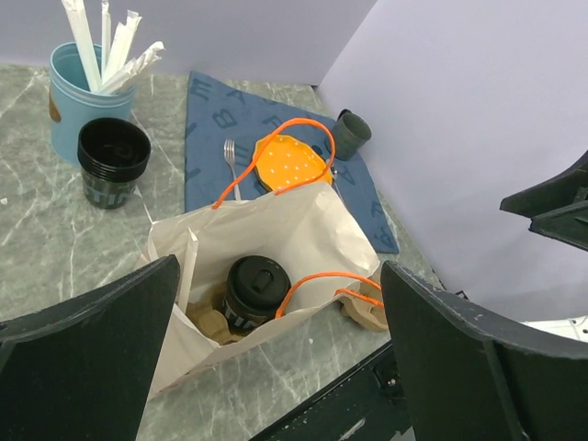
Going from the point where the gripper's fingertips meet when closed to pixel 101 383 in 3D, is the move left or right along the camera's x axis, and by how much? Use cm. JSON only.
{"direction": "left", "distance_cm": 4.3}

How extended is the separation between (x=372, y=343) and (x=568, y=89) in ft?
1.959

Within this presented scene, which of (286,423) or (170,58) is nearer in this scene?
(286,423)

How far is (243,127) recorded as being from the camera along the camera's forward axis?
2.649 feet

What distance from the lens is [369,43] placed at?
36.93 inches

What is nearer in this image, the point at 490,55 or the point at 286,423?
the point at 286,423

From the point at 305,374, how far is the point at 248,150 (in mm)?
463

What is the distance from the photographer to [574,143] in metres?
0.671

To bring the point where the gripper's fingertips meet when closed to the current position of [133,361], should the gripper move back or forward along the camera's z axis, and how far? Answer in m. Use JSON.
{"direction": "back", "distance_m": 0.041}

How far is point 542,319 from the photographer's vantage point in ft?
2.545

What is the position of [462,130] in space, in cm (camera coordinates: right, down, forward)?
(38.7, -20.9, 81.5)

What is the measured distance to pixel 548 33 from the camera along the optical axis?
665 millimetres

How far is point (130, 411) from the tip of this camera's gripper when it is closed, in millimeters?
72

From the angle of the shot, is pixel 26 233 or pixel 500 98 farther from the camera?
pixel 500 98

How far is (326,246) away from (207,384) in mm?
260

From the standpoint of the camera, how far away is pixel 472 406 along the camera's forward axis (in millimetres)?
73

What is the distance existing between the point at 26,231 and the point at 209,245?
28.3 centimetres

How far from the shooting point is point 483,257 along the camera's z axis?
84.1cm

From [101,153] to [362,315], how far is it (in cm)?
48.6

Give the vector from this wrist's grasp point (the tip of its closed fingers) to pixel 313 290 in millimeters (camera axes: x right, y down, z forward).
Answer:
(33, 69, 309)

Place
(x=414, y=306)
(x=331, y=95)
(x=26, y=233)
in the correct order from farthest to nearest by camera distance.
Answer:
(x=331, y=95) → (x=26, y=233) → (x=414, y=306)

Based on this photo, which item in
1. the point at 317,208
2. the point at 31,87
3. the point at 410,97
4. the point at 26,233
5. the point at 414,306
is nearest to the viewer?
the point at 414,306

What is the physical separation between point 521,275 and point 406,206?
311 millimetres

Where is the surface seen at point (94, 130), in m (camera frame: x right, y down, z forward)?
(-0.272, -0.127, 0.488)

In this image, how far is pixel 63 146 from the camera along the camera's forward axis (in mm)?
546

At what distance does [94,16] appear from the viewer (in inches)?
24.31

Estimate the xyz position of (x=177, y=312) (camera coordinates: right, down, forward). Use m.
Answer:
(-0.084, 0.066, 0.263)
